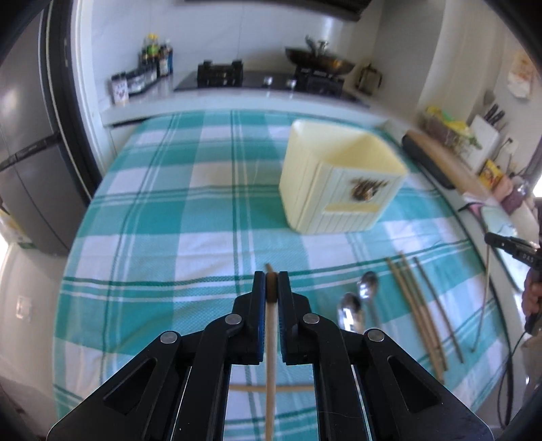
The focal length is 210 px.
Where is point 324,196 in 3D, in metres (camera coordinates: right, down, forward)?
(0.069, -0.035, 0.252)

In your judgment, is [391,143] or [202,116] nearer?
[202,116]

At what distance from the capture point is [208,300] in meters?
0.230

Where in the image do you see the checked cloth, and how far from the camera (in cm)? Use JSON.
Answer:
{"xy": [163, 210], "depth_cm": 30.6}

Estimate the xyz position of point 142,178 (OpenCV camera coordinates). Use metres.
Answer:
(-0.247, -0.089, 0.348)

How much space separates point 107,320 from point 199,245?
0.549 feet

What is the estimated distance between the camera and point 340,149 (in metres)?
0.326

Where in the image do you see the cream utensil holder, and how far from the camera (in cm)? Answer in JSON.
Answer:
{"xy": [342, 180], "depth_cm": 23.3}

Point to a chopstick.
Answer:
[270, 366]

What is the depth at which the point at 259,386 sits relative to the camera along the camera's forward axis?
17.4 centimetres

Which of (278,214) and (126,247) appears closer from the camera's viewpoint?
(126,247)

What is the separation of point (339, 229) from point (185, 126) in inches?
18.47

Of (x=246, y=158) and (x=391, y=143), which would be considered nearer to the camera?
(x=246, y=158)

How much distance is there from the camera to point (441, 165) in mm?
447

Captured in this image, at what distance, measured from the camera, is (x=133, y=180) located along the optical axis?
1.123 feet

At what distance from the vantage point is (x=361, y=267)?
28.6 cm

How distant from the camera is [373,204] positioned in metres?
0.275

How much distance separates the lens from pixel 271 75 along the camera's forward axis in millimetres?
812

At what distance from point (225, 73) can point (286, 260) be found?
77.0cm

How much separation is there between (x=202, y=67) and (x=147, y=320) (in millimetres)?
846
